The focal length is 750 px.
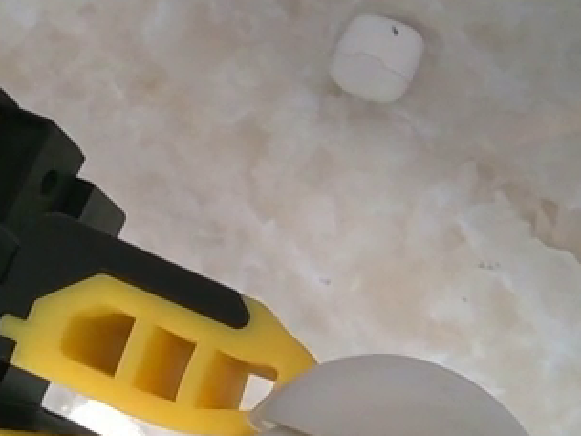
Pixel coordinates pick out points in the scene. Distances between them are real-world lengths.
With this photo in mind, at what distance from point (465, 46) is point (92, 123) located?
0.225 meters

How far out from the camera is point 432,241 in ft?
1.333

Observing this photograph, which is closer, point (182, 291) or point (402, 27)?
point (182, 291)

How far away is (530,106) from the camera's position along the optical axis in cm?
41.0

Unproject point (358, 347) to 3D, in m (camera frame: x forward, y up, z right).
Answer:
(0.403, -0.068, 0.035)

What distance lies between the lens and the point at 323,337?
1.338 ft

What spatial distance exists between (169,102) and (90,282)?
1.123ft

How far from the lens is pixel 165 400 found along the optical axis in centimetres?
12.4

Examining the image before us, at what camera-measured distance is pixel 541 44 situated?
1.360ft

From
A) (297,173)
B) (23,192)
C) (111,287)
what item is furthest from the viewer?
(297,173)

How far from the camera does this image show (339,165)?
1.391 ft

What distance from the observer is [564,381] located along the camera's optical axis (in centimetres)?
38.1

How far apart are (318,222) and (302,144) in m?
0.046

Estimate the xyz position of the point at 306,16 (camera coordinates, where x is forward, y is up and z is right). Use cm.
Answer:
(44.5, 11.9, 0.9)

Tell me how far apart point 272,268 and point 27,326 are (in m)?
0.300

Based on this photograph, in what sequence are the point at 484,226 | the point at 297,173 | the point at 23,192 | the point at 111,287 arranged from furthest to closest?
the point at 297,173
the point at 484,226
the point at 23,192
the point at 111,287

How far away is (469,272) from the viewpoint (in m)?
0.400

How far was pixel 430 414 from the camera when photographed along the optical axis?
0.106m

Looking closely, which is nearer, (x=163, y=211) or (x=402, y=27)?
(x=402, y=27)

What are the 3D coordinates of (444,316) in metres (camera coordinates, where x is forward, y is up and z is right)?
(0.398, -0.051, 0.079)

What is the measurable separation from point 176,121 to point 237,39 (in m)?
0.062

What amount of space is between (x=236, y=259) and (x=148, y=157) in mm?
84

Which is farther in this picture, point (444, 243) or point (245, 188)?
point (245, 188)
